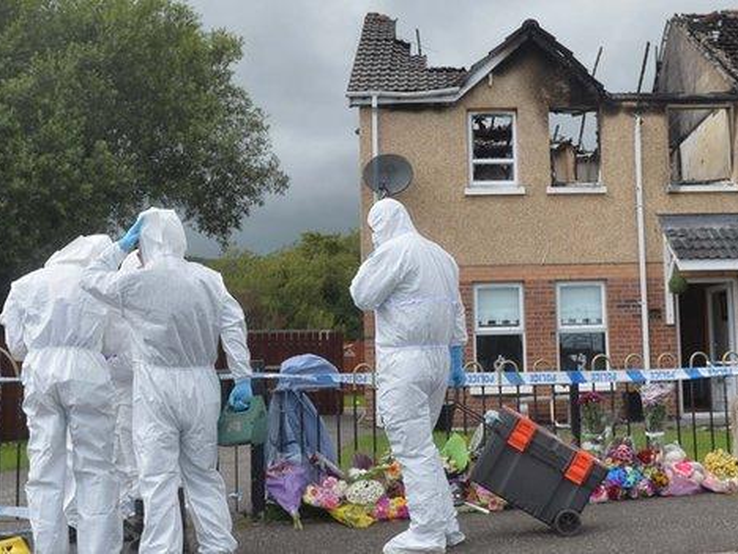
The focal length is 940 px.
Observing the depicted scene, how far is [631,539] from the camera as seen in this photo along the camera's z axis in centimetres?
584

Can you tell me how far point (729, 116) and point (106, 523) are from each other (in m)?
13.2

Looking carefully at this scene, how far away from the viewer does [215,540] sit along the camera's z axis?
5.34 metres

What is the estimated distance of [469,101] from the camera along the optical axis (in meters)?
15.2

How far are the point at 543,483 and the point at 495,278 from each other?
9.19 meters

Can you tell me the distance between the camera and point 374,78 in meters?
15.5

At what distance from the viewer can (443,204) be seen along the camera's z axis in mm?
15135

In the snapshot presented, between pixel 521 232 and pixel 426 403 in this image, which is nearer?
pixel 426 403

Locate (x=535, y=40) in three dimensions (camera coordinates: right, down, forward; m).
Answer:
(2.71, -3.85, 15.21)

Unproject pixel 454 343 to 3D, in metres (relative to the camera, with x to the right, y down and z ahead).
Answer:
(0.57, 0.44, 6.19)

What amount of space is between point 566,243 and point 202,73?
9282 millimetres

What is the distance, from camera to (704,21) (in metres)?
18.1

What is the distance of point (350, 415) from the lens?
19.1 meters

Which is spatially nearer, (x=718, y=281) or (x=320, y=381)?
(x=320, y=381)

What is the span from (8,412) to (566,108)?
10504 mm

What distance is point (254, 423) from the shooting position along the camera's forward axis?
19.8 ft

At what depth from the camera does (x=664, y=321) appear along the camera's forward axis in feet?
49.1

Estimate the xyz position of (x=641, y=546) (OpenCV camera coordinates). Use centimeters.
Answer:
(164, 163, 562)

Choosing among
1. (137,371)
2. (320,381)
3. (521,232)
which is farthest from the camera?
(521,232)

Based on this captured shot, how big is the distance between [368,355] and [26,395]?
33.0 feet

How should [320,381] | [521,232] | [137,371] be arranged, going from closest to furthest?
[137,371] < [320,381] < [521,232]

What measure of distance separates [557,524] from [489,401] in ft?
29.4
